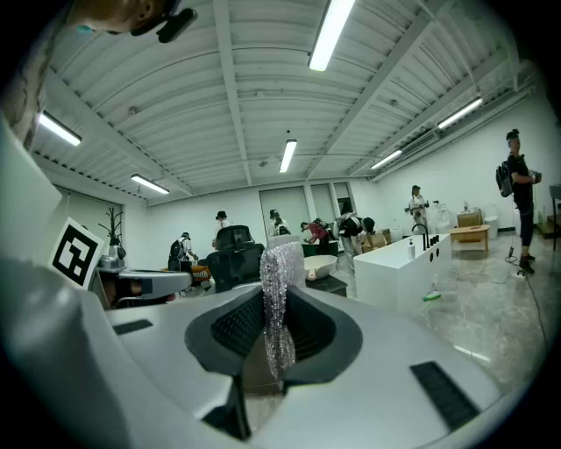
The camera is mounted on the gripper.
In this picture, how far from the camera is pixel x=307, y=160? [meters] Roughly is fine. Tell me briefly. The depth of pixel x=307, y=160 is 3.46 meters.
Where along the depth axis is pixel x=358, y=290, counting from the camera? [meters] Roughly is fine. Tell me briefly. The distance from the camera to pixel x=358, y=290 is 1.49 meters.
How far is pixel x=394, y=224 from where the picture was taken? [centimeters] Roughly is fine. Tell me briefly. The camera is separated from pixel x=394, y=224 by 403 centimeters.
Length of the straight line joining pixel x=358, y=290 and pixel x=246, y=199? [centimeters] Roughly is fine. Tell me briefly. distance from pixel x=358, y=290 to pixel x=246, y=199 is roughly 372 centimeters
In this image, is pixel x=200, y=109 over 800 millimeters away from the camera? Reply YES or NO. YES
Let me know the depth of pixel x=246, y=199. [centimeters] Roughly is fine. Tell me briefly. From the viewpoint of this photo, pixel x=246, y=199 is 411 centimeters away.
